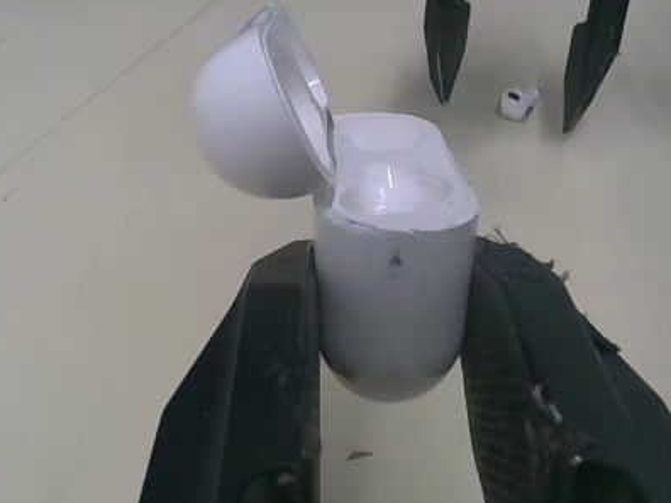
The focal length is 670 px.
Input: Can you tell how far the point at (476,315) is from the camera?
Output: 83 millimeters.
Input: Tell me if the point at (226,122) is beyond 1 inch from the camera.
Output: yes
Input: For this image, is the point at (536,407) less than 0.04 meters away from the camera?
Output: no
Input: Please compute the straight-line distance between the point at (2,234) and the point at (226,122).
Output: Around 260 millimeters, point to point.
